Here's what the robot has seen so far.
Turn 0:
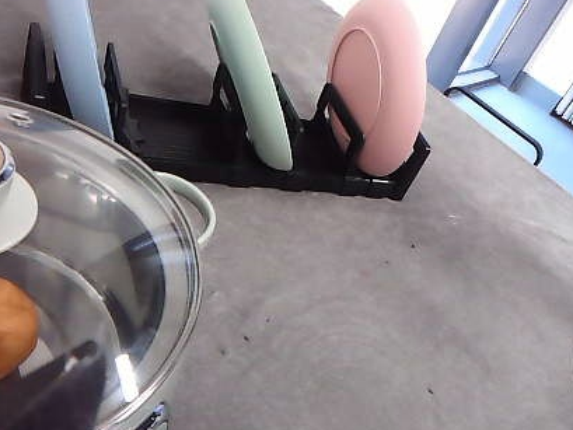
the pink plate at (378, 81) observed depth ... 641 mm
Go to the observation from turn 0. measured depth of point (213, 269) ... 567 mm
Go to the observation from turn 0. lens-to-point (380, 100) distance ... 641 mm
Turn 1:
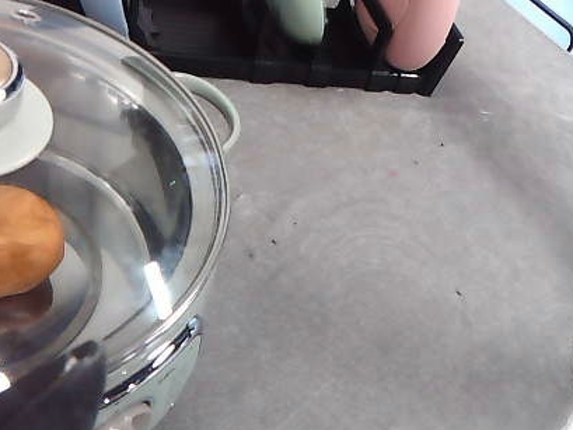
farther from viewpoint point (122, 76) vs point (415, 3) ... Point (415, 3)
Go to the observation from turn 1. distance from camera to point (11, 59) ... 272 mm
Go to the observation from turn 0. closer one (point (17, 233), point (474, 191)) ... Point (17, 233)
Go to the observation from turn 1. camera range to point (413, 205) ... 591 mm
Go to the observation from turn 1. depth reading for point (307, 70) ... 640 mm
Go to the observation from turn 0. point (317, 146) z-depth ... 755 mm
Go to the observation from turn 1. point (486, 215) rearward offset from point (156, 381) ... 322 mm
